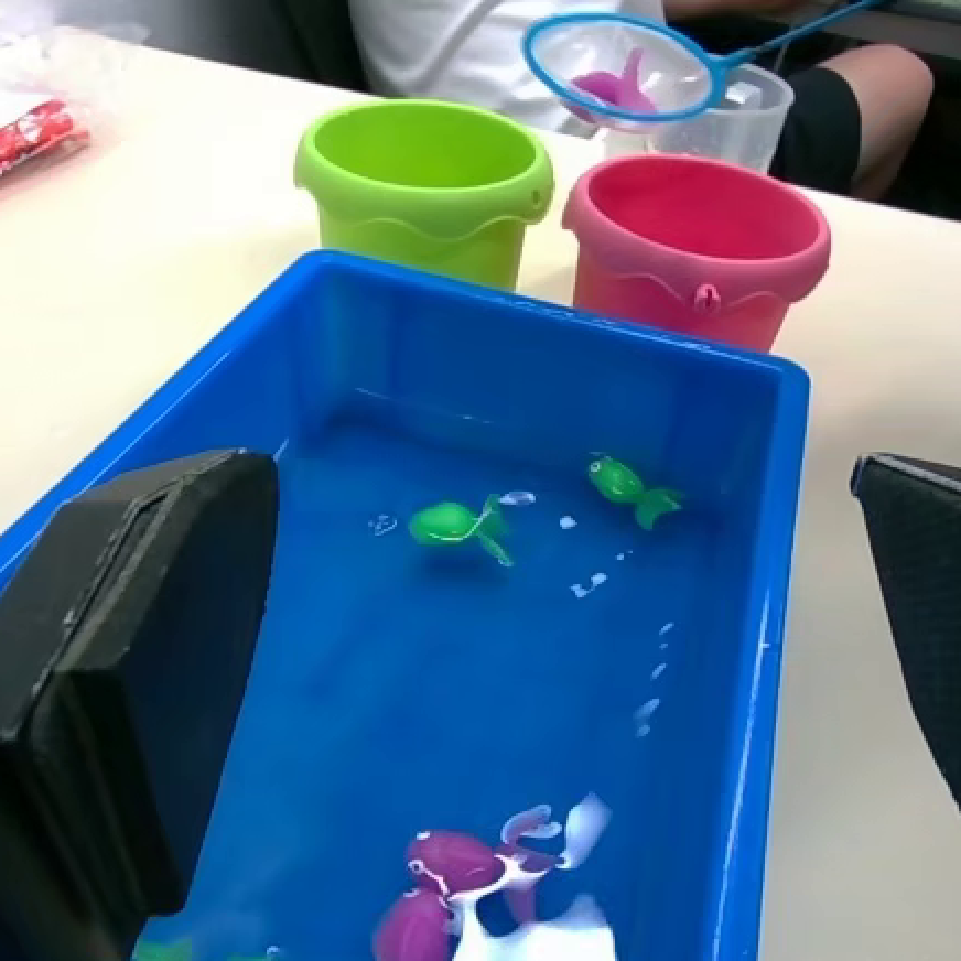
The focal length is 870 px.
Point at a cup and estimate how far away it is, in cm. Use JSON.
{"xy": [373, 159], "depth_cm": 41.5}
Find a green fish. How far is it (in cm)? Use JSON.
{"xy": [613, 479], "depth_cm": 33.1}
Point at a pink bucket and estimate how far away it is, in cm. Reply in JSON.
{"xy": [721, 263], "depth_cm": 32.9}
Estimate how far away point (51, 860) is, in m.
0.06
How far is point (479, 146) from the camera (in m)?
0.42
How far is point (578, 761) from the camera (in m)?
0.26
